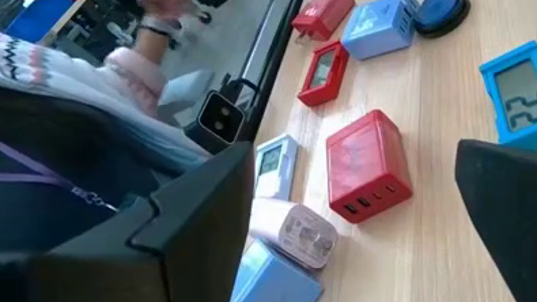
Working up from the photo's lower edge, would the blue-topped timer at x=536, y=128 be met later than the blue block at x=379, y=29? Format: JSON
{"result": "no"}

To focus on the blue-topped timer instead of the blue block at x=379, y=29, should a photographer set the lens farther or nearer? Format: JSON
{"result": "nearer"}

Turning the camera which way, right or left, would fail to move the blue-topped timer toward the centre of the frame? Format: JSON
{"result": "left"}

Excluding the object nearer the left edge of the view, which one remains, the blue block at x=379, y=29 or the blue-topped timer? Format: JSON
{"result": "the blue-topped timer"}

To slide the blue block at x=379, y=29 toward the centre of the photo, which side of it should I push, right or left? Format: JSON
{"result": "right"}

